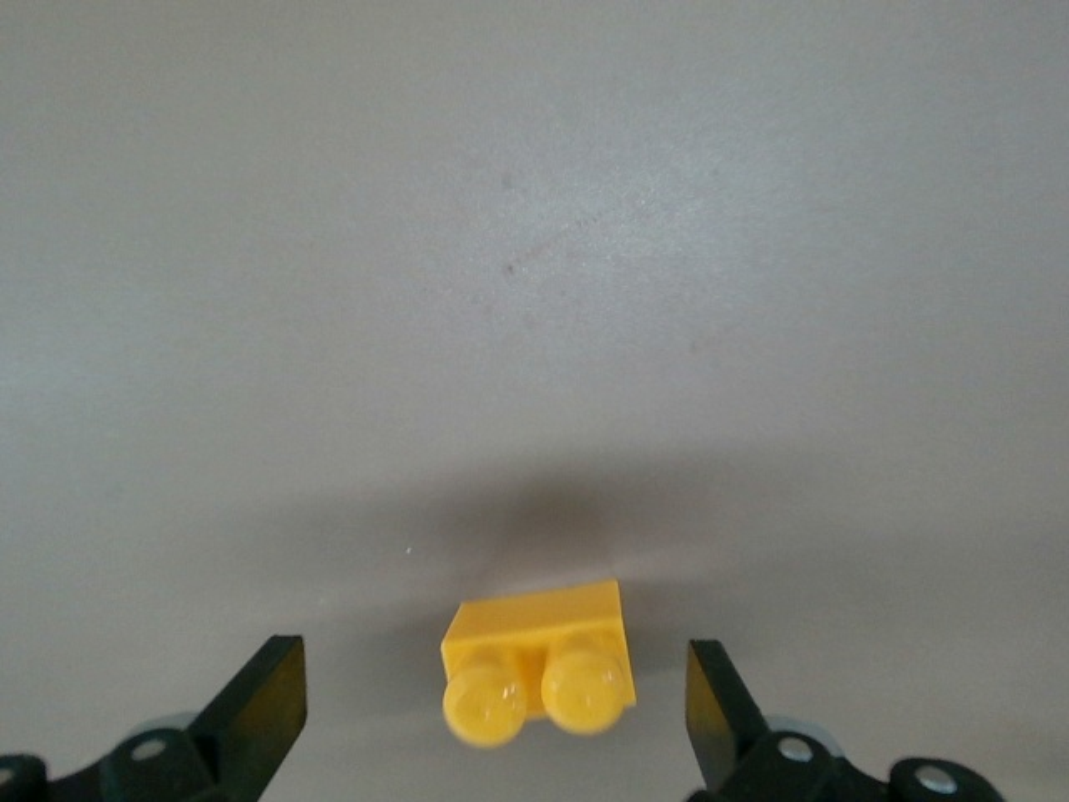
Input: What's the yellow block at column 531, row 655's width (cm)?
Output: around 5.8 centimetres
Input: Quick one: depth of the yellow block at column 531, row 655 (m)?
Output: around 0.215 metres
